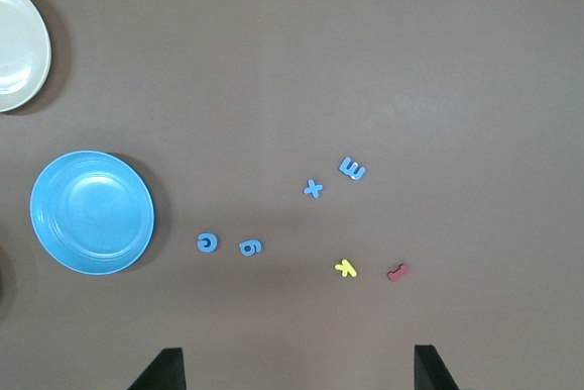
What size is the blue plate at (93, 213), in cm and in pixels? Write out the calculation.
True span: about 19.6 cm
Edges: (92, 151), (92, 274)
Span in pixels = 274 - 151 = 123 px
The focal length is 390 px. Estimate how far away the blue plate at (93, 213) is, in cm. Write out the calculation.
Distance from the camera = focal length * true span / span in pixels = 390 * 19.6 / 123 = 62.1 cm
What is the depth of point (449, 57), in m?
0.583
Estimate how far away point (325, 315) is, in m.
0.650
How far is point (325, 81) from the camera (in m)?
0.594
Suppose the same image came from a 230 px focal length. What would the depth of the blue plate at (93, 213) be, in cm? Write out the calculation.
Distance from the camera = focal length * true span / span in pixels = 230 * 19.6 / 123 = 36.7 cm
